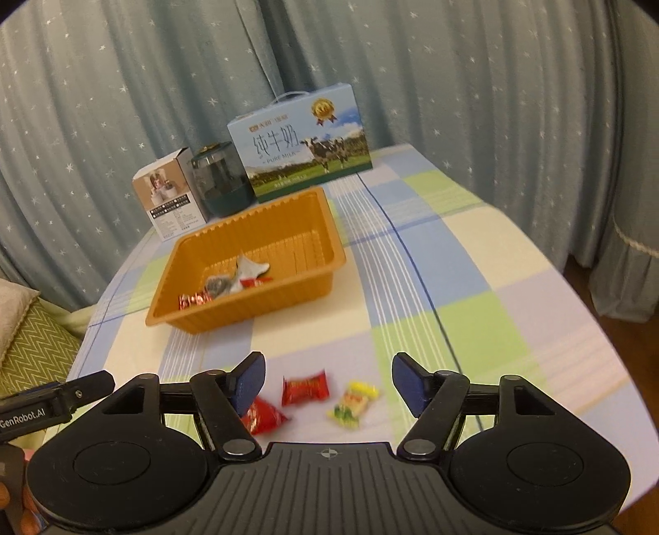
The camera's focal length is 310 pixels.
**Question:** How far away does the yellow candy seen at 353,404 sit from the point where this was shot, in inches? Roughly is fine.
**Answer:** 10in

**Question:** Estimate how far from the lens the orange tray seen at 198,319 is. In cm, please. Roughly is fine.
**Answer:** 38cm

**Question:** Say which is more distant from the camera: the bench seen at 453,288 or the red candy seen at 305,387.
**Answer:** the bench

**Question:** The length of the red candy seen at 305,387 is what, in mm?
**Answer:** 46mm

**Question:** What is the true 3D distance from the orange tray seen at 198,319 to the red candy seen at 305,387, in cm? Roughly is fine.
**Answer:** 18cm

